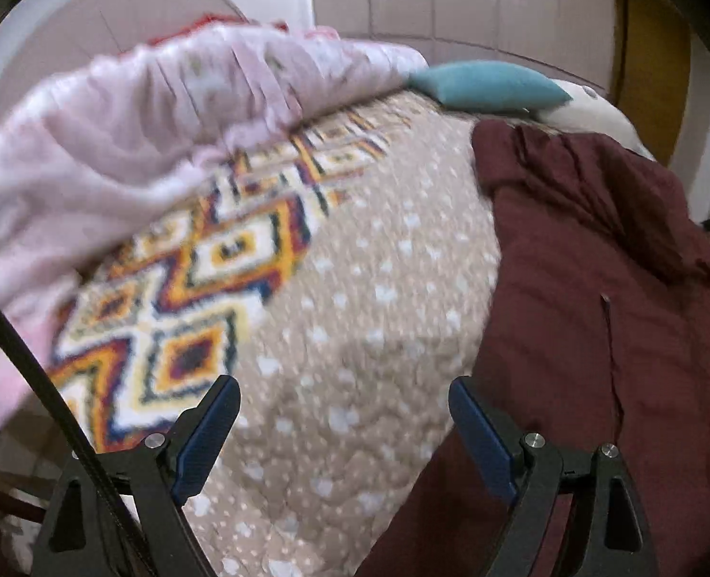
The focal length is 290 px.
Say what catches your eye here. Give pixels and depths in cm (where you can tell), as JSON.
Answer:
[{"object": "pink-white crumpled garment", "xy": [108, 146]}, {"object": "beige dotted bedspread", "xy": [346, 290], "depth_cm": 22.2}, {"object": "teal pillow", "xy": [485, 86], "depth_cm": 58.8}]

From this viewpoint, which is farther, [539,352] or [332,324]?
[332,324]

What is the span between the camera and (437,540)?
99 millimetres

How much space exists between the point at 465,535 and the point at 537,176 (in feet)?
1.136

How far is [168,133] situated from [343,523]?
18.43 inches

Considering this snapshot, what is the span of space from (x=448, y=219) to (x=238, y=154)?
371mm

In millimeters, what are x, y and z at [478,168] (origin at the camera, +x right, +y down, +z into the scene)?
(155, -151, 326)

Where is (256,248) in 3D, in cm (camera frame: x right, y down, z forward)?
(-9.2, -3.8, 26.6)

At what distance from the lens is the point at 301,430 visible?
0.495 ft

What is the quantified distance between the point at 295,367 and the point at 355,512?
3.80 inches

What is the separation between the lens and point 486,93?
1.957 ft

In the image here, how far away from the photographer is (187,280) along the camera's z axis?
244 mm

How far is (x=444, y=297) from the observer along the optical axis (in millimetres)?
217

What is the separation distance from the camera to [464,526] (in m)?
0.102

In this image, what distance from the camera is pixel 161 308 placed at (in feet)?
0.722

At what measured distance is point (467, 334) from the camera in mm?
195

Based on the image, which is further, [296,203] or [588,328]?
[296,203]
